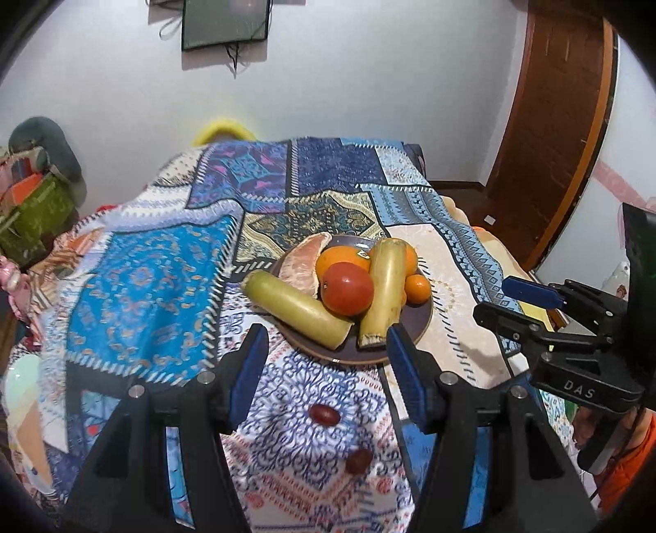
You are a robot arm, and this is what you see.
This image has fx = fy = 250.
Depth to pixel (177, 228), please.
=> 0.348 m
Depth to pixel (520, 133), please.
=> 1.375 m
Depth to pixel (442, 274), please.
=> 0.338 m
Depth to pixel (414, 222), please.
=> 0.435 m
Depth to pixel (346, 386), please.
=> 0.225 m
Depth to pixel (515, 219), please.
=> 1.640 m
